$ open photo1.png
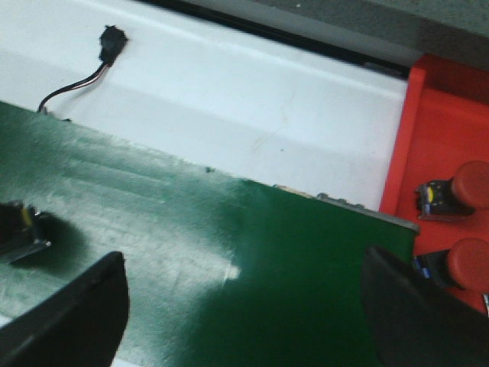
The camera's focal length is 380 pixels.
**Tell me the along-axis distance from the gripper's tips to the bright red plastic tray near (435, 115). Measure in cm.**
27.6

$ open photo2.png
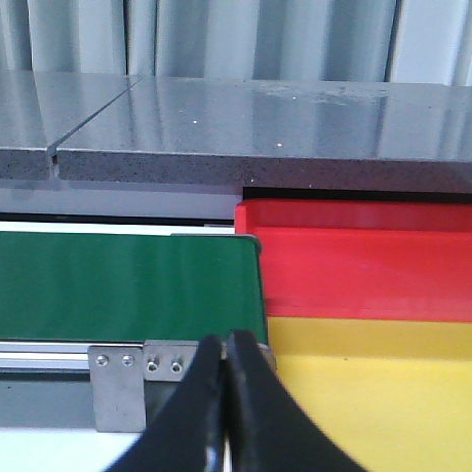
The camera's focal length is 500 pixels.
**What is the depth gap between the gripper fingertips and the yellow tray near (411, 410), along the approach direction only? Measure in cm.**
18.9

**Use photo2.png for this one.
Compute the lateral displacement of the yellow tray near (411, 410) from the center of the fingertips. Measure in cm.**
12.5 to the right

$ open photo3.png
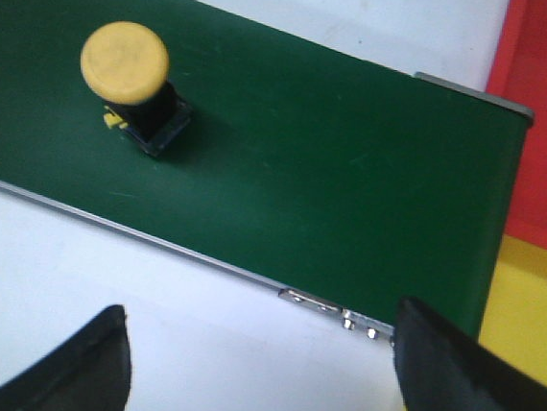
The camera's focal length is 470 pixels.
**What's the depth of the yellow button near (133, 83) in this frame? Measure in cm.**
20.0

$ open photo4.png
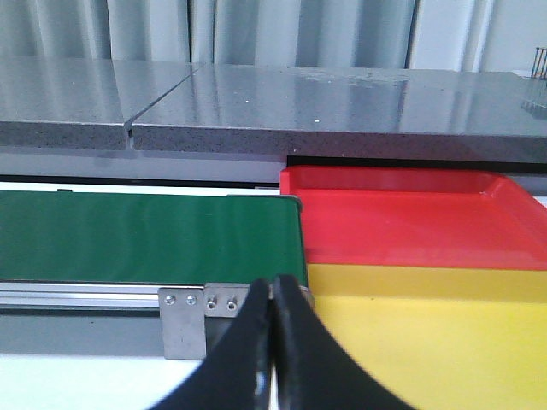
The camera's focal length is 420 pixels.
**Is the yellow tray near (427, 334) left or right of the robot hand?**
right

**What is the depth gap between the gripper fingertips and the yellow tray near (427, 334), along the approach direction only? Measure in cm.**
19.9

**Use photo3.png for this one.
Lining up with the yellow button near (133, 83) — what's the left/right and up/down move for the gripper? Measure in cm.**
5.7 to the left, then 5.0 up

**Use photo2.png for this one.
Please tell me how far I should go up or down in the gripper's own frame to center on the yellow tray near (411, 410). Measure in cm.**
16.7 down

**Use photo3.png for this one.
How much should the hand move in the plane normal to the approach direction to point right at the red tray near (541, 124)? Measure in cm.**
20.9 to the right, then 0.4 up

